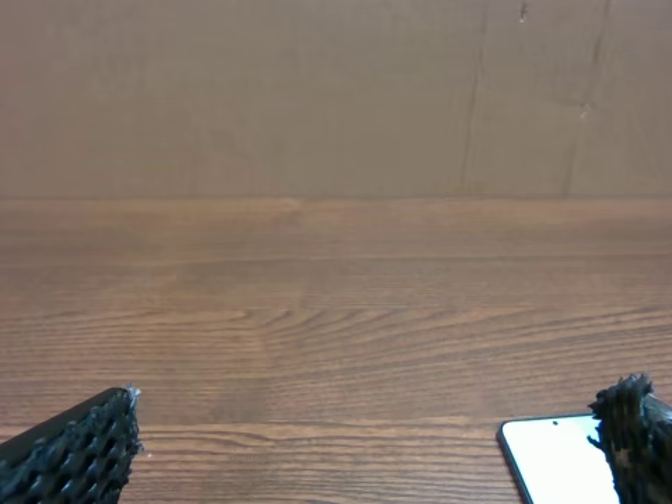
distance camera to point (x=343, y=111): 57.5 cm
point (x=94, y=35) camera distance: 54.2 cm
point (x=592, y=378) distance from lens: 32.6 cm
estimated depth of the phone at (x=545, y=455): 26.9 cm
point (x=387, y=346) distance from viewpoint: 36.3 cm
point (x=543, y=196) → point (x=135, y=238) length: 52.9 cm
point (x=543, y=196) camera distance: 61.8 cm
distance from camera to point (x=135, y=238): 52.9 cm
